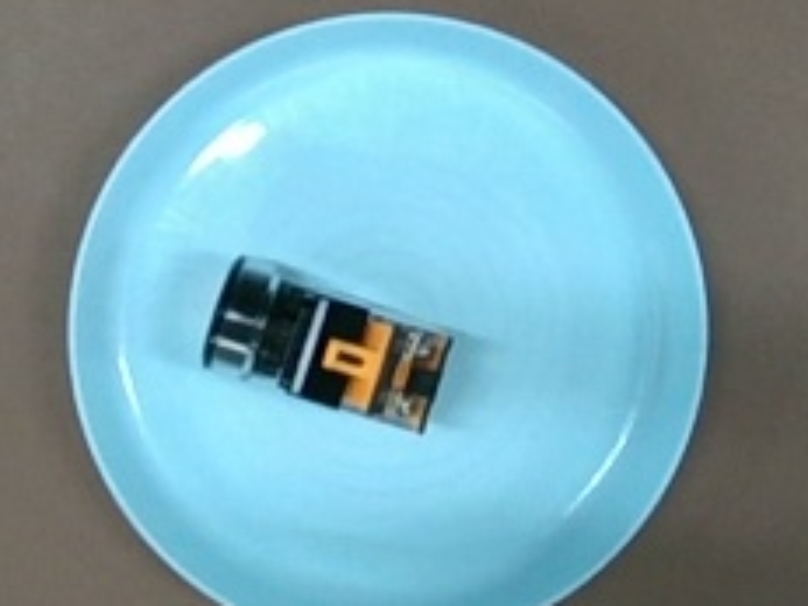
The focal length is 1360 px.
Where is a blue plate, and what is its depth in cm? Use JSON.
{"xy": [421, 166], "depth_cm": 40.7}
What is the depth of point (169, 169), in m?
0.403
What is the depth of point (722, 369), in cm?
41.3
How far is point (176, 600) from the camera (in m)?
0.414
